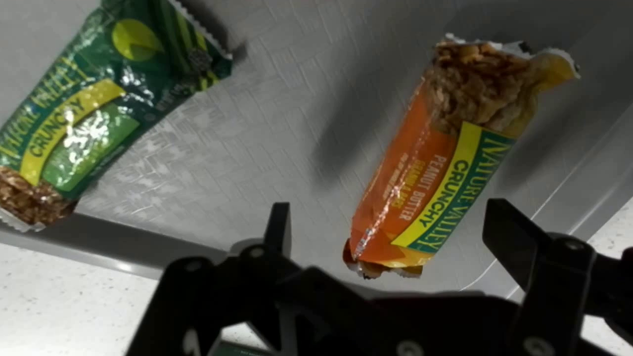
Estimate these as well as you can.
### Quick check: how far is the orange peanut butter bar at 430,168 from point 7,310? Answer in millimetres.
305 millimetres

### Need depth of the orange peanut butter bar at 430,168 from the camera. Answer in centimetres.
14.4 centimetres

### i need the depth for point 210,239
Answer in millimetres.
207 millimetres

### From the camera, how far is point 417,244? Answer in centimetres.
16.7 centimetres

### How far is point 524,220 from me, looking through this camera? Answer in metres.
0.132 metres

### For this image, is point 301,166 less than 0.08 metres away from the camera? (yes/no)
no

